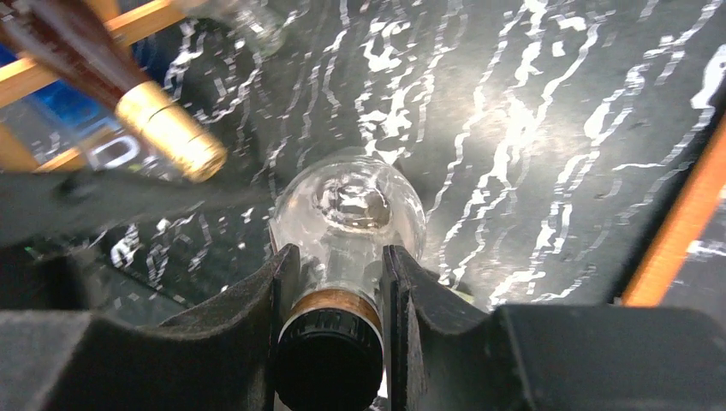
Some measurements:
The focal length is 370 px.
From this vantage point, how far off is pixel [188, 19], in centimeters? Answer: 35.4cm.
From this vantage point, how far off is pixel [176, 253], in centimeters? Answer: 40.8cm.
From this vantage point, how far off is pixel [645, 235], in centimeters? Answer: 30.0cm.
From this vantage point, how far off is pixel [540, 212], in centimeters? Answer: 31.5cm.
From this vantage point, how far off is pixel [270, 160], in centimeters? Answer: 36.2cm.
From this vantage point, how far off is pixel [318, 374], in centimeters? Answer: 9.6cm.
